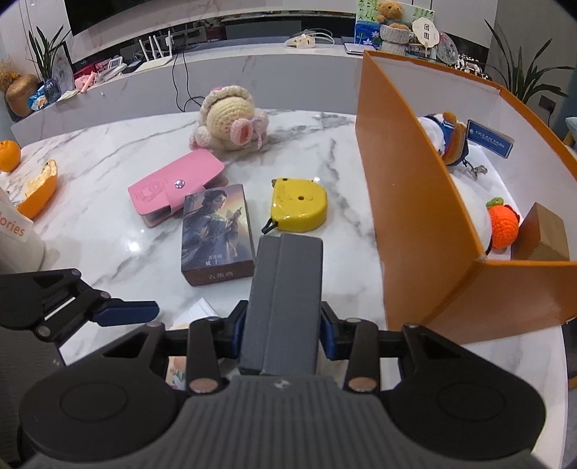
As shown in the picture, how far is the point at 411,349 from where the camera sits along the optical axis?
0.072 m

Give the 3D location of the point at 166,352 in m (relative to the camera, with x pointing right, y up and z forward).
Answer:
(-0.041, -0.038, 0.082)

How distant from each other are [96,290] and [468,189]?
0.260 meters

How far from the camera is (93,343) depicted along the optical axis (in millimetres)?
177

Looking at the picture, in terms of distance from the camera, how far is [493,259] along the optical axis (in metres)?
0.079

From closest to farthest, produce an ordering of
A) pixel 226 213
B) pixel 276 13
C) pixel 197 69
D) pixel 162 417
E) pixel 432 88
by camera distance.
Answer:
pixel 162 417 → pixel 226 213 → pixel 432 88 → pixel 197 69 → pixel 276 13

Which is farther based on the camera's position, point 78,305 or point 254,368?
point 78,305

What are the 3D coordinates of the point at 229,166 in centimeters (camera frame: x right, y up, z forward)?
(-6.3, 9.0, 30.2)

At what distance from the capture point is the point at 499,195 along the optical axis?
261 millimetres

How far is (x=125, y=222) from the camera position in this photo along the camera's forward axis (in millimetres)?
259

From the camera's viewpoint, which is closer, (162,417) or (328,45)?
(162,417)

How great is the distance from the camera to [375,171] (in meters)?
0.238

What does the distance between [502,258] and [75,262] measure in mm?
446

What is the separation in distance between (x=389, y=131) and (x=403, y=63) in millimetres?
158

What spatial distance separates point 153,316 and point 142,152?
0.273 m

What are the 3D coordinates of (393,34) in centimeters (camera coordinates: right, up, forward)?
(48.3, 92.6, 85.2)

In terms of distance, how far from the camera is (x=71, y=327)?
0.348 feet

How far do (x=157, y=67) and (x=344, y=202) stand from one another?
4.297ft

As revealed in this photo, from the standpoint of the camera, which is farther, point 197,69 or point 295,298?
point 197,69

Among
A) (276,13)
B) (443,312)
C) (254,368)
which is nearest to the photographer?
(254,368)

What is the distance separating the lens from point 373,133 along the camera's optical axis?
0.238m

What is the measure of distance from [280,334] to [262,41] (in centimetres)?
152.3

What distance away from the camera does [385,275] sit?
200 millimetres
